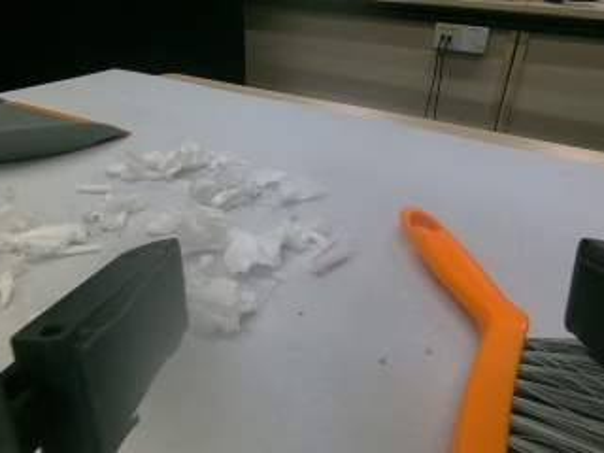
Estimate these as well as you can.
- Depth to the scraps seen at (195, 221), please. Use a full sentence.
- In camera coordinates, the scraps seen at (195, 221) has a depth of 27.1 centimeters.
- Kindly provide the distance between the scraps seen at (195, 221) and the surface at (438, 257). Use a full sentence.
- The estimated distance from the surface at (438, 257) to the scraps seen at (195, 221) is 15.3 centimeters.
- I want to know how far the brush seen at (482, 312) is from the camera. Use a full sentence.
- From where the picture was taken, the brush seen at (482, 312) is about 18.2 centimeters away.
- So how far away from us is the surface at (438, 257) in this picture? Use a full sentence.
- The camera sees the surface at (438, 257) at a depth of 21.4 centimeters.
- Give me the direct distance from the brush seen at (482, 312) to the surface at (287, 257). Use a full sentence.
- Between the brush seen at (482, 312) and the surface at (287, 257), the distance is 10.9 centimeters.
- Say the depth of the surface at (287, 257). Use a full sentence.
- The depth of the surface at (287, 257) is 23.9 centimeters.
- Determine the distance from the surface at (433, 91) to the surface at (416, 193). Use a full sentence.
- The direct distance between the surface at (433, 91) and the surface at (416, 193) works out to 124.1 centimeters.
